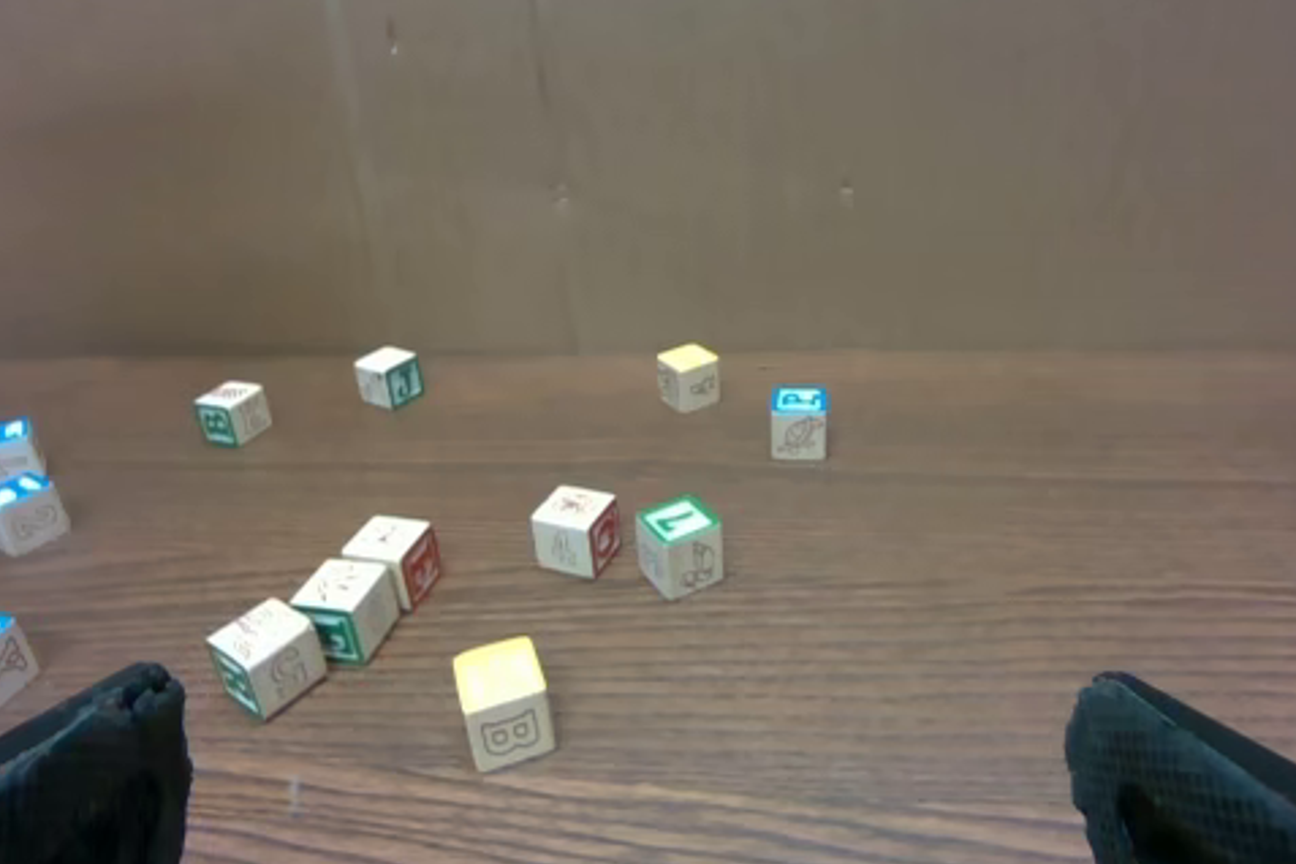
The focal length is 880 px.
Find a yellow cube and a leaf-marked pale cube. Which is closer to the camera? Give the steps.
Yellow cube: pixel (691, 362), depth ~ 54.3 cm
Leaf-marked pale cube: pixel (498, 669), depth ~ 31.9 cm
Comparison: 31.9 < 54.3
Closer to the camera: leaf-marked pale cube
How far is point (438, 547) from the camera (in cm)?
44.3
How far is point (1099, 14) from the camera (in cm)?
50.5
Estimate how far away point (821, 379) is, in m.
0.58
